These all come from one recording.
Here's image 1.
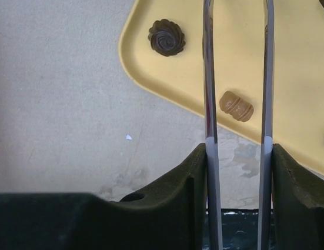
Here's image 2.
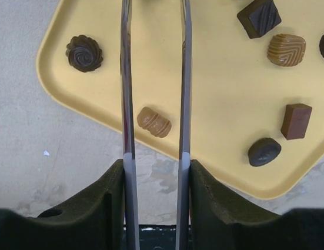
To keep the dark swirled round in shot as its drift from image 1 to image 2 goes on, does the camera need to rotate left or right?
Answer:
Left
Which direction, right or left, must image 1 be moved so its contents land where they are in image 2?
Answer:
Left
